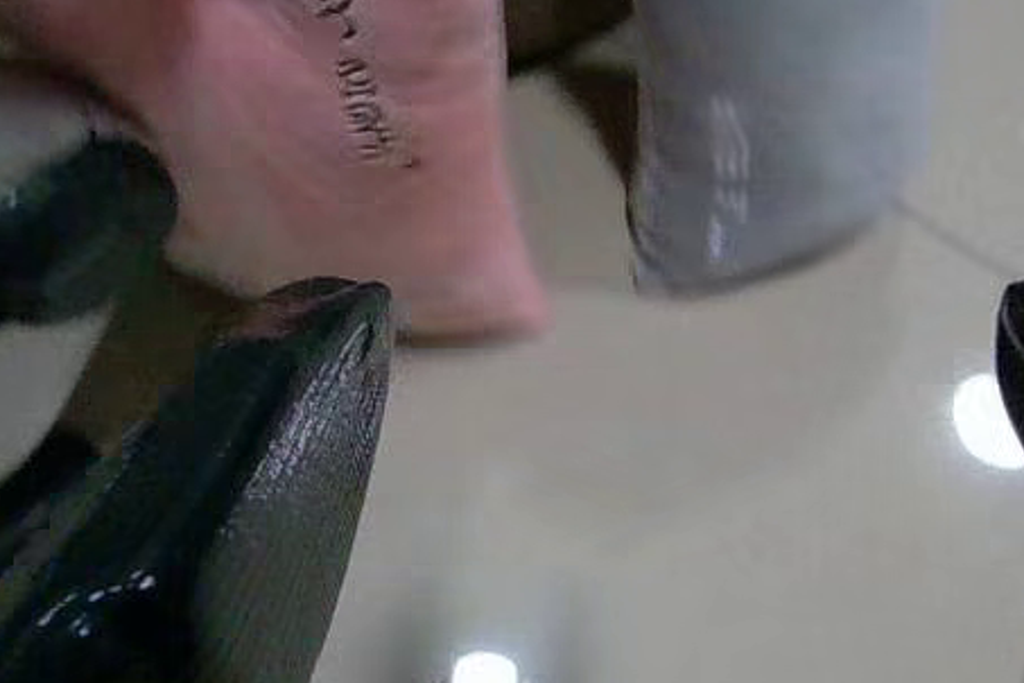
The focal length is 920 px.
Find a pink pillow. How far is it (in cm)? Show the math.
Location: (288, 16)
Opposite edges: (56, 65), (504, 15)
Apparent span = √((504 − 56)² + (65 − 15)²) = 451 px
Real span ≈ 19.0 cm
Depth = focal length × real span / apparent span = 920 × 19.0 / 451 = 38.8 cm
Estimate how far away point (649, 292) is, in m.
0.680
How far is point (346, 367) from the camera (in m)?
0.087
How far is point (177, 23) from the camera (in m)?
0.380
